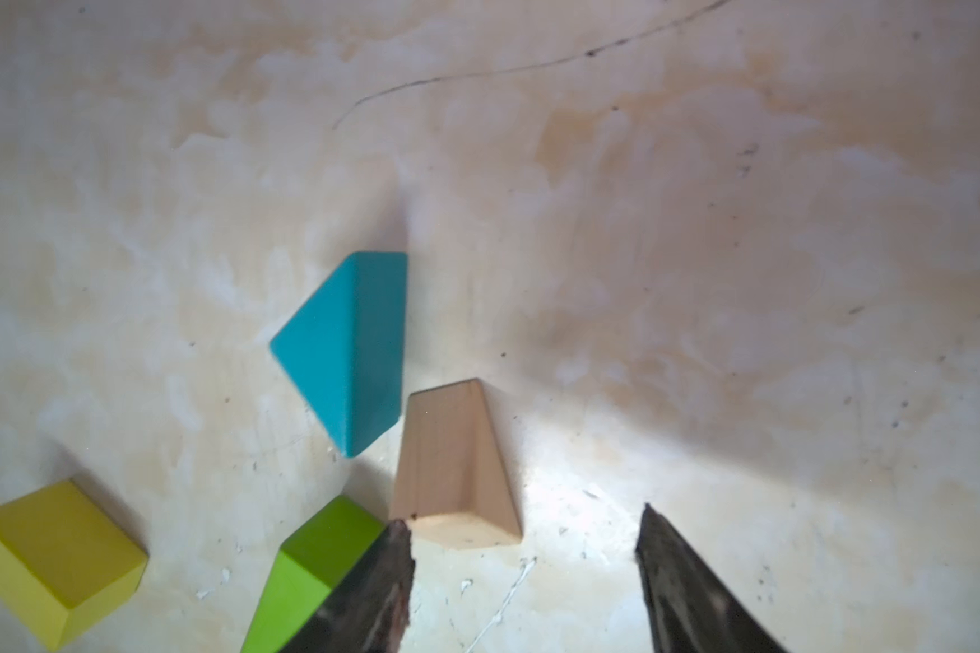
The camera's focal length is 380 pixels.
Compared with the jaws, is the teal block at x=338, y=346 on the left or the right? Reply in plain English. For alignment with the teal block at x=338, y=346, the direction of travel is left.
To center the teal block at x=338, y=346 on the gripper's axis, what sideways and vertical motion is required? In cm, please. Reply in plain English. The sideways and vertical offset from the gripper's axis to the teal block at x=338, y=346 is 5.3 cm to the left and 3.5 cm up.
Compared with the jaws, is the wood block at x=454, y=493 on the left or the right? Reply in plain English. For alignment with the wood block at x=454, y=493, the direction of travel is left.
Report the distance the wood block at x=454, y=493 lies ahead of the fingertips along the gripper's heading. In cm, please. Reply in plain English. To be level with the wood block at x=454, y=493, the gripper must still advance 1.3 cm.
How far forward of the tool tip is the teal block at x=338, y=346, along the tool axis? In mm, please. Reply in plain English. The teal block at x=338, y=346 lies ahead of the gripper tips, along the gripper axis, by 29 mm.
